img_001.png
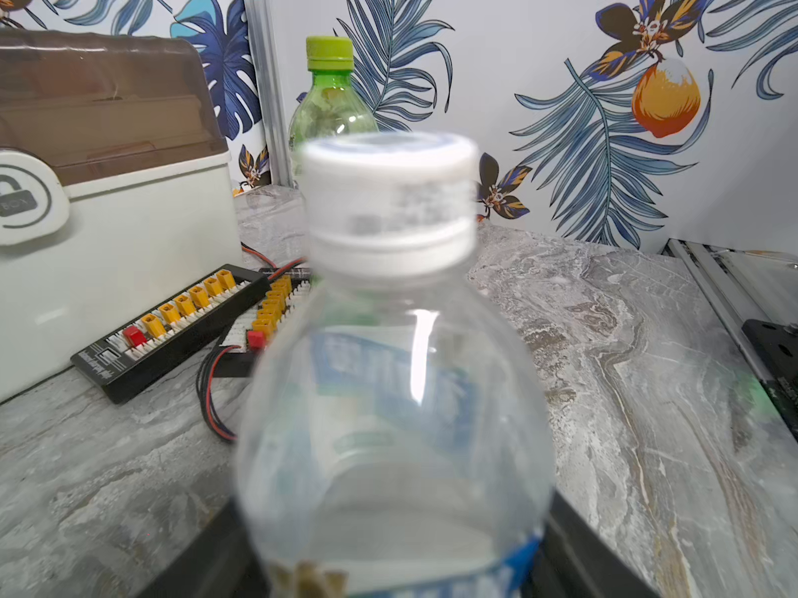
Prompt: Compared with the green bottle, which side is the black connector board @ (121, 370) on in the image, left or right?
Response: Left

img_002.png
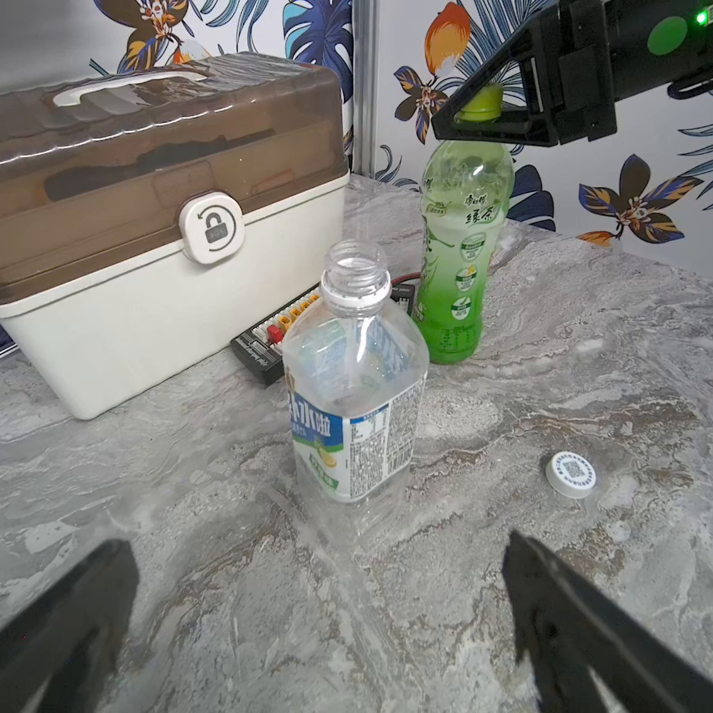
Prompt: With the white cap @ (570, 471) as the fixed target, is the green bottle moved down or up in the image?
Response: Down

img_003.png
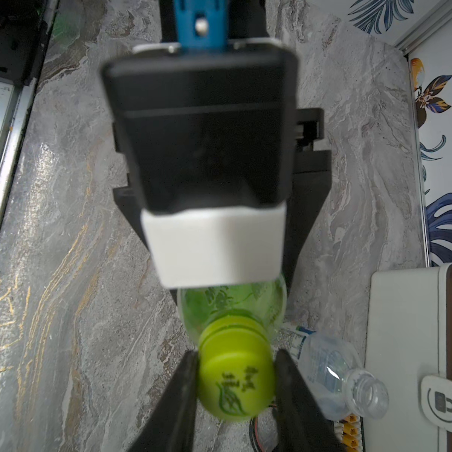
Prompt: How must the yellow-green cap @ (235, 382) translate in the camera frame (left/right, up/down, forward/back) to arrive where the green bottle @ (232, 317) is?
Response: Left by 0.001 meters / up by 0.015 meters / forward by 0.013 meters

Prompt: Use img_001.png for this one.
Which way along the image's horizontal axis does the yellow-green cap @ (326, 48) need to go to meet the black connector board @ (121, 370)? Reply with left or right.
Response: Left

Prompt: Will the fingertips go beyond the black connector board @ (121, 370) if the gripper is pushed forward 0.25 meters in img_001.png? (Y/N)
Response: Y

